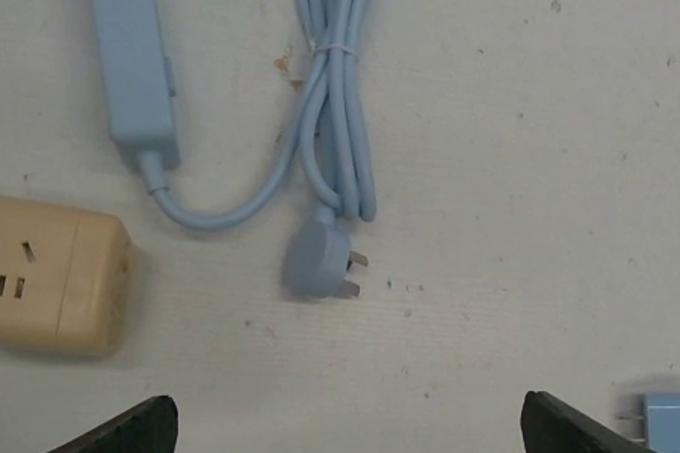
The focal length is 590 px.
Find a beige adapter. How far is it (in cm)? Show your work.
Position in the image: (35, 272)
Edges: (24, 347), (47, 204)
Size in pixels = √((47 - 24)² + (347 - 204)²) = 145 px
True size ≈ 5.6 cm
Depth = focal length · true size / size in pixels = 590 · 5.6 / 145 = 22.8 cm
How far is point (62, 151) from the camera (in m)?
0.281
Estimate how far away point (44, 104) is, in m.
0.281
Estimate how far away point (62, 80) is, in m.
0.285
